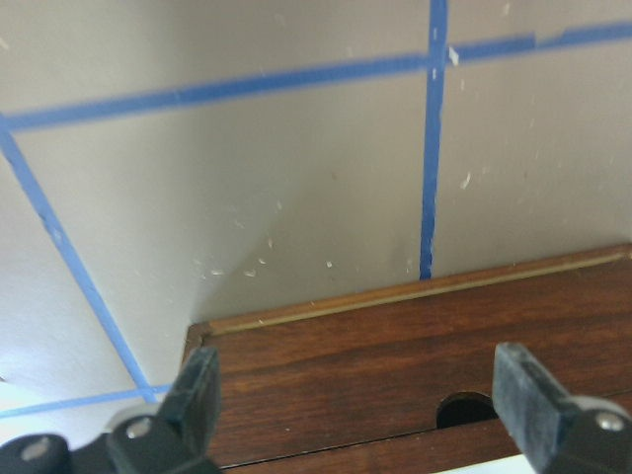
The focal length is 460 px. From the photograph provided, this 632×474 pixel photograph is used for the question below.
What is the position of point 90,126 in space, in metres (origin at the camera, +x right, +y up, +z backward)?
(-0.128, 0.060, -0.253)

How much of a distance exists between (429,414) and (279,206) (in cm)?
15.3

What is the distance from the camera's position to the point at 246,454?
0.259 m

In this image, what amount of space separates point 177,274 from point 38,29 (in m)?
0.164

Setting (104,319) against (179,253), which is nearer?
(179,253)

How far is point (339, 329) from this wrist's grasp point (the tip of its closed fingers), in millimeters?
164

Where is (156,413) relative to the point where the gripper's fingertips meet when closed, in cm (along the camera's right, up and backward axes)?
(-5.0, -0.2, 5.3)

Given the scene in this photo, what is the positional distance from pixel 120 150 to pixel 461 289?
0.800 ft

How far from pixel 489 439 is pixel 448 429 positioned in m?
0.021

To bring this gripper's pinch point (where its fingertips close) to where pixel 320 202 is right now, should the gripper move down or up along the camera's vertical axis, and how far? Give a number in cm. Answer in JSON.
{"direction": "up", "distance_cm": 6.0}

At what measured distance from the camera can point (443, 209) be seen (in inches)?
12.30

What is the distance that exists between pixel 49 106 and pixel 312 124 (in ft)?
0.461

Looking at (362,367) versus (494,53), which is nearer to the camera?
(494,53)

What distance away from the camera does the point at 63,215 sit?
28.4cm

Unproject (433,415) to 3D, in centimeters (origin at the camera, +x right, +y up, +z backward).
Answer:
(6.2, -10.2, -26.3)

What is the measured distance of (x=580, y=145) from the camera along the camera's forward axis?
0.965 ft

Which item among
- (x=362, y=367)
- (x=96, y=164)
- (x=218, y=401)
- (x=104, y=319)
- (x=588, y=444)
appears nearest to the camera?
(x=588, y=444)

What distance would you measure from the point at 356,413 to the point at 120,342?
0.638 ft

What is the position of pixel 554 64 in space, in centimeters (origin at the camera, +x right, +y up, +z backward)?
(13.1, 9.7, -26.0)

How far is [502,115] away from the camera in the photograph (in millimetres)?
276

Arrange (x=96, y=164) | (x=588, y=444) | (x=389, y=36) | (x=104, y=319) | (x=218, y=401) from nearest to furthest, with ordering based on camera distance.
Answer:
(x=588, y=444), (x=218, y=401), (x=389, y=36), (x=96, y=164), (x=104, y=319)

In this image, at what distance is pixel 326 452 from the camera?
25.3 centimetres

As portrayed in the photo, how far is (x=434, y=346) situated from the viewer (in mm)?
301

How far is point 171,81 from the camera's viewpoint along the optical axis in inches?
9.56

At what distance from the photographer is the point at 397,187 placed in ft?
0.975

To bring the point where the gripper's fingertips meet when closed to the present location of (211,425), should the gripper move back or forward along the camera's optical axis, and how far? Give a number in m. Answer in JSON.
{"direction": "back", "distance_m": 0.025}

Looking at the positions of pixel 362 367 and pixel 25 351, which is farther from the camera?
pixel 25 351
